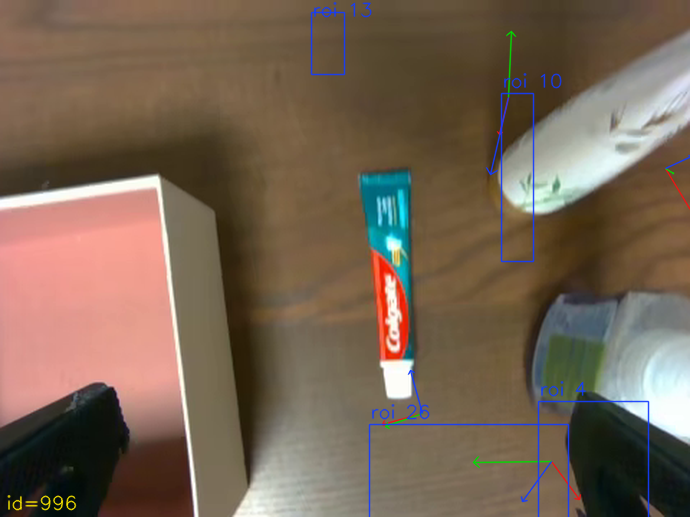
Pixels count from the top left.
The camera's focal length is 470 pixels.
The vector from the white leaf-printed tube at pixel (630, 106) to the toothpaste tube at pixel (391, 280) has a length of 0.168m.
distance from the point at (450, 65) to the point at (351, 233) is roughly 0.139m
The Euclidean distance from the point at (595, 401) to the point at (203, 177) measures 0.291m.
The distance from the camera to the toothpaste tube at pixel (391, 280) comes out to 0.297m.
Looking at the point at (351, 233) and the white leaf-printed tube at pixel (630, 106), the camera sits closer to the white leaf-printed tube at pixel (630, 106).
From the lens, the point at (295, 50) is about 0.332m away.
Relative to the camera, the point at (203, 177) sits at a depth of 0.325m.
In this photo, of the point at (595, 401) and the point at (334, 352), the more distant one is the point at (334, 352).
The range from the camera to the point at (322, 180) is 0.323m.
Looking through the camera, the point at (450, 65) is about 0.328m away.
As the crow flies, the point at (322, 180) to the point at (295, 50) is 0.097m.
